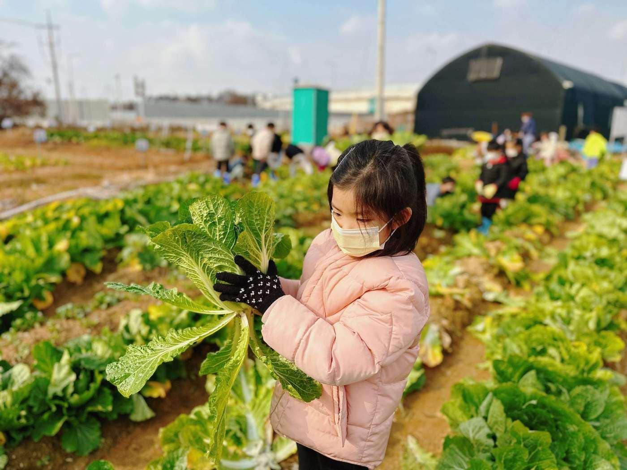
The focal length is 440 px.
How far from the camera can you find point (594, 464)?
210 centimetres

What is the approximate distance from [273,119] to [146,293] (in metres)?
40.0

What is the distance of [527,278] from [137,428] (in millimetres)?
4908

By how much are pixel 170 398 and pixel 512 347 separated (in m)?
2.62

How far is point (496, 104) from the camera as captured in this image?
82.5 feet

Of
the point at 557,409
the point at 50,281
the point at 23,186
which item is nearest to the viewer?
the point at 557,409

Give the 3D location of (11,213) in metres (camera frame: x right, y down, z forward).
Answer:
(-5.05, -0.36, 7.32)

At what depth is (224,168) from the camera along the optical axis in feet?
38.4

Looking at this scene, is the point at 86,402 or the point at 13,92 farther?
the point at 13,92

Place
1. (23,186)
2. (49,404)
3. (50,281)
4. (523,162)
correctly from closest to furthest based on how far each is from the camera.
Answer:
(49,404) → (50,281) → (523,162) → (23,186)

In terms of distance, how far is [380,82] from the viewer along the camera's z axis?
1295cm

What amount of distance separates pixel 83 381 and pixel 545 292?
13.6 feet

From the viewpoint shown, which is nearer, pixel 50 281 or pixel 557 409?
pixel 557 409

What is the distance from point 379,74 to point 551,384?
11.7m

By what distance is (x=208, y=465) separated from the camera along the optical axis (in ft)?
8.05

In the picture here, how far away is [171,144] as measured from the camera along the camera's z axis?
2314 cm

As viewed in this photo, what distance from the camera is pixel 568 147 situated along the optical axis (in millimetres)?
20656

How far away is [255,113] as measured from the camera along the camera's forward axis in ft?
150

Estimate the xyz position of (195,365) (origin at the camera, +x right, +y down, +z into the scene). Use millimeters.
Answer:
(-978, 1082, 3633)

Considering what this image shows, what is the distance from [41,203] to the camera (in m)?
8.13

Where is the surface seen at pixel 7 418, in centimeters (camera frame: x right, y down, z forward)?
(-189, 114, 271)

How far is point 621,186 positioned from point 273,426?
52.8 ft

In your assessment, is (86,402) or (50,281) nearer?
(86,402)
